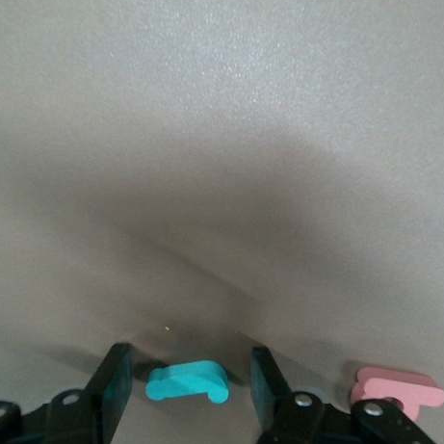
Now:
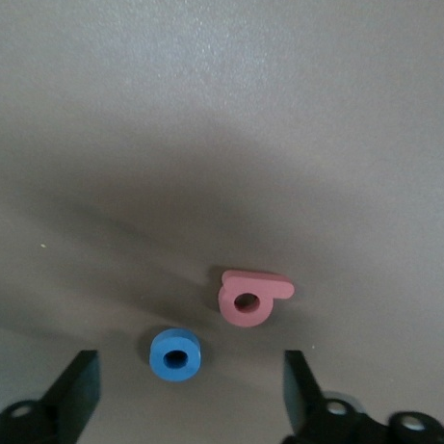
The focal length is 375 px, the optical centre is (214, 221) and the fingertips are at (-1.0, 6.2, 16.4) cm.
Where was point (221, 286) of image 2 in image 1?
[356, 384]
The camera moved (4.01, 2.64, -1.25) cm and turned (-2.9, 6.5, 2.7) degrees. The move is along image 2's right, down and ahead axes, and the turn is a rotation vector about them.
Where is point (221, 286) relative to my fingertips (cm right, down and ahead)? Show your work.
Match in image 1: (356, 384)
Lens distortion: small
Without the rotation = (356, 384) rotated by (2.9, -6.5, -2.7) degrees = (314, 351)
Shift in x = 314 - 221 = 93 px
Pixels from centre = 314 - 214 = 100 px
Depth = (focal length * move right - pixels from centre * move ahead) / shift = (375 * 4.01 - 100 * (-1.25)) / 93 = (1503.75 - (-125)) / 93 = 1628.75 / 93 = 17.5 cm
Right of the camera = (x - centre x) * depth / focal length = (221 - 214) * 17.5 / 375 = 0.3 cm
Down from the camera = (y - centre y) * depth / focal length = (286 - 221) * 17.5 / 375 = 3.0 cm
Offset = (right, down, depth) - fingertips = (0.3, 3.0, 17.5) - (-1.0, 6.2, 16.4) = (1.3, -3.2, 1.1) cm
Between the fingers? no
